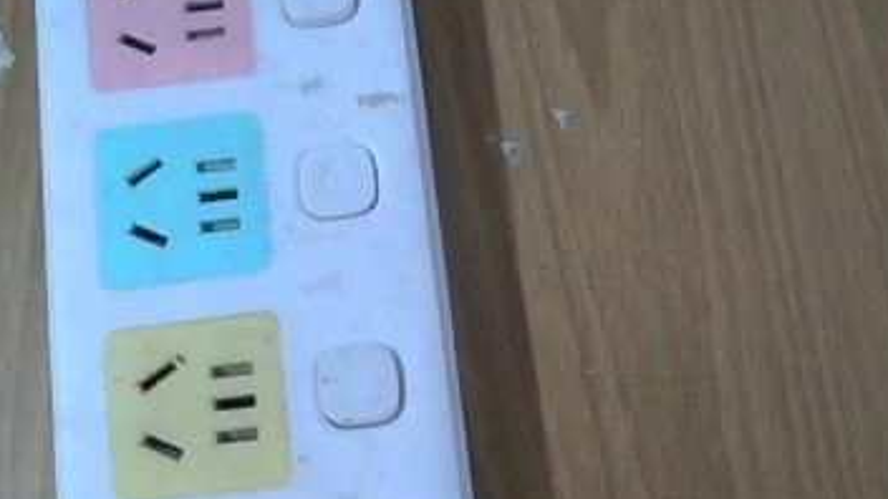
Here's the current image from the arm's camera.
- Quick one: is the socket located at <195, 389> under 2 cm wide? True or false?
- false
- please estimate depth for the socket located at <195, 389>
Answer in cm.
- 18.7 cm
